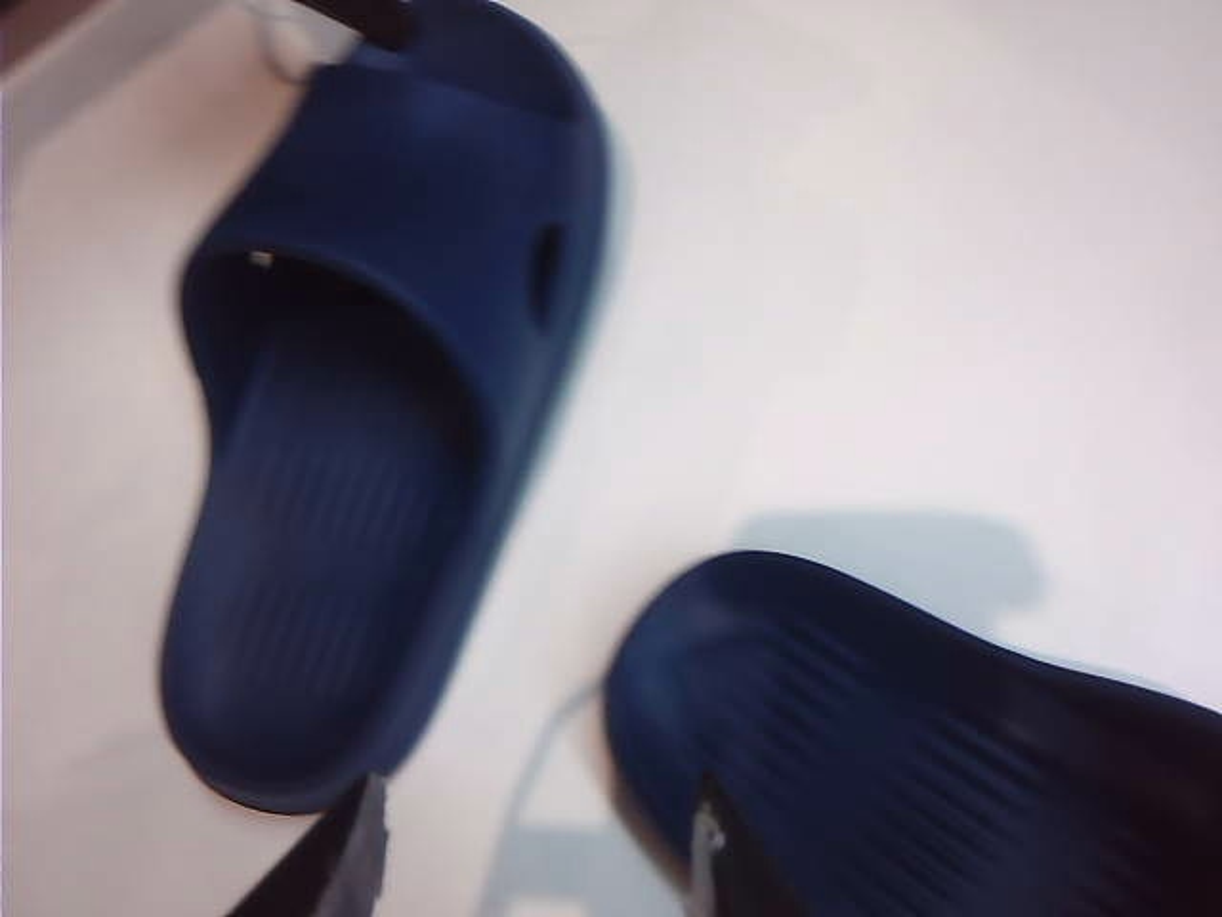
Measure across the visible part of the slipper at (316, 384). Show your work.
Actual size ≈ 12.4 cm
Edge pixels: (187, 335), (528, 464)
Apparent size = √((528 − 187)² + (464 − 335)²) = 365 px
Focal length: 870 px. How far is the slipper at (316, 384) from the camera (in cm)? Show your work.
Depth = focal length × actual size / apparent size = 870 × 12.4 / 365 = 29.6 cm
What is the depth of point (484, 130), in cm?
28.4
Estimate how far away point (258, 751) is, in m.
0.263
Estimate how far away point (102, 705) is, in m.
0.308
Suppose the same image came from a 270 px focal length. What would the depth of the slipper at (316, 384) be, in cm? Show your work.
Depth = focal length × actual size / apparent size = 270 × 12.4 / 365 = 9.2 cm
